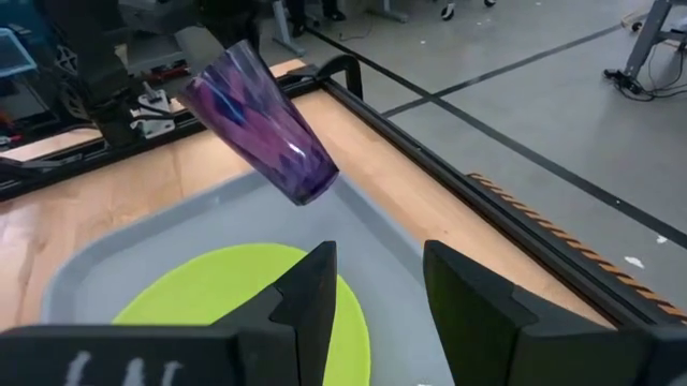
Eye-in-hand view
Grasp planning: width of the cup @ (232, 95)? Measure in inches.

2.8in

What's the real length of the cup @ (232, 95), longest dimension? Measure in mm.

159mm

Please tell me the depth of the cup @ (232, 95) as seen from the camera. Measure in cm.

30.7cm

